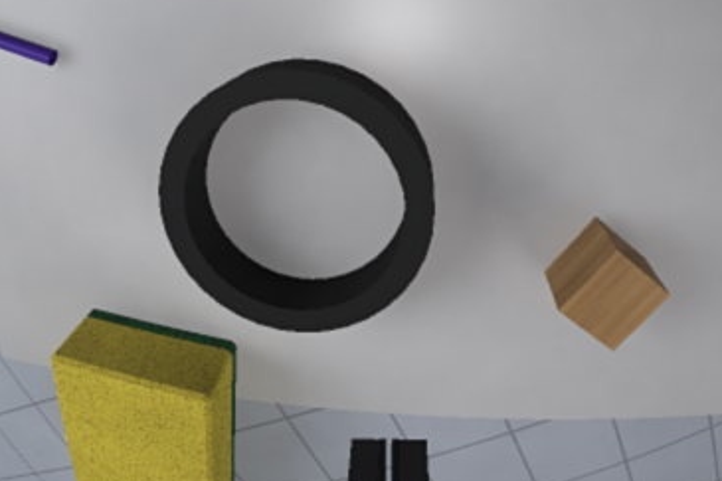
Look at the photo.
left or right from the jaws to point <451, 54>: right
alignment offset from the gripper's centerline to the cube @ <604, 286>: right: 7.3 cm; up: 0.3 cm
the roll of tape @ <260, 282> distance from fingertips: 11.2 cm
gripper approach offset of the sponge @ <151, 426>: 7.4 cm
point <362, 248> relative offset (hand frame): left: 1.1 cm; up: 0.2 cm; forward: 10.9 cm
